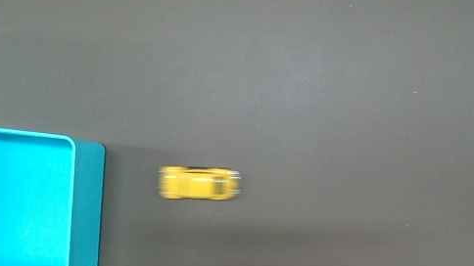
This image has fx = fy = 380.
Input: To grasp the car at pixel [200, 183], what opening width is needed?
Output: 0.043 metres
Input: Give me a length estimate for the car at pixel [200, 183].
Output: 0.117 metres
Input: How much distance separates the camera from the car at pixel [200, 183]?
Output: 0.541 metres
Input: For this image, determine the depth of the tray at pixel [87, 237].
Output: 0.507 metres
